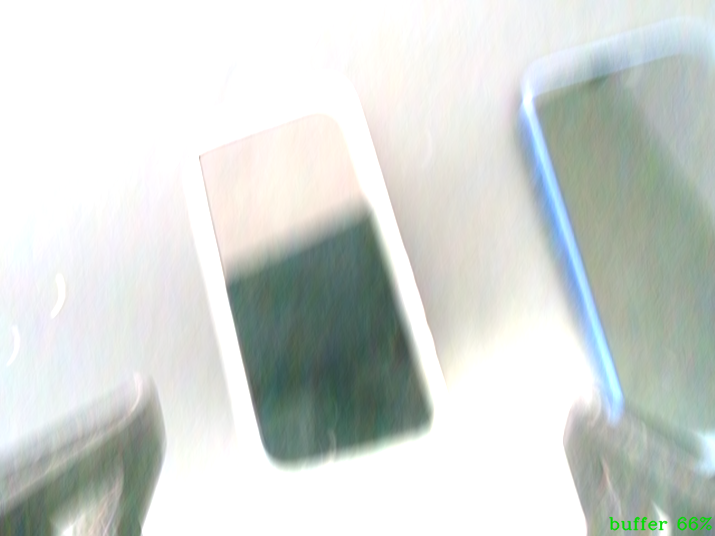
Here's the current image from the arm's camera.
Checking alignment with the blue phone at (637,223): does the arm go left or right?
right
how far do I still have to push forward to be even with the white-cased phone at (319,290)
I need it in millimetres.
80
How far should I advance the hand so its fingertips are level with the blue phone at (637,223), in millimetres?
77
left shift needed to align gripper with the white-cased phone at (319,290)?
Yes
